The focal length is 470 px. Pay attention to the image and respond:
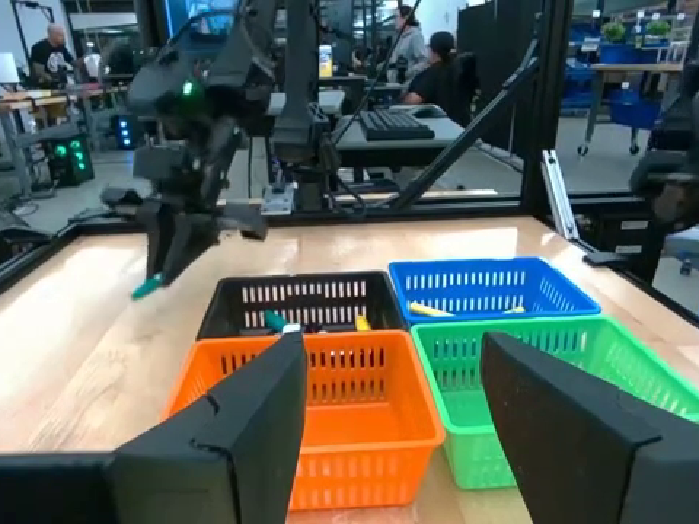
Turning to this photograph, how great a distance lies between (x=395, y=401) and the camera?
0.336 m

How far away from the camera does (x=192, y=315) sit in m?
0.484

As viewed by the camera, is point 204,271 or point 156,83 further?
point 204,271

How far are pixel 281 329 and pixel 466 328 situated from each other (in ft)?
0.551

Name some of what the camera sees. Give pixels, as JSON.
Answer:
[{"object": "orange slotted bin", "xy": [313, 392]}]

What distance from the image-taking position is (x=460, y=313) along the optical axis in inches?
18.23

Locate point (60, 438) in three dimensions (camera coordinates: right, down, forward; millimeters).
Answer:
(-202, 124, 324)

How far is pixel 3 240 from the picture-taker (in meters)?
0.655

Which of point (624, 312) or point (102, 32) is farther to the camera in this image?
point (102, 32)

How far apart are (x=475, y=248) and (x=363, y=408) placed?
1.220 feet

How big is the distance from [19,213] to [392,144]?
322.6cm

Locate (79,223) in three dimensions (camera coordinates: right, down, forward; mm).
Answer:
(-415, -59, 717)

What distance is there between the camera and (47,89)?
3751mm

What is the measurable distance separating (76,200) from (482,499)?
3.893m

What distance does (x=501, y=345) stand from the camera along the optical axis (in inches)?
3.75

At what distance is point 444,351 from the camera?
0.348 meters

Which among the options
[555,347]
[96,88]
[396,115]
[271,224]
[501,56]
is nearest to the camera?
[555,347]

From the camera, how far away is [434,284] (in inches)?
17.97
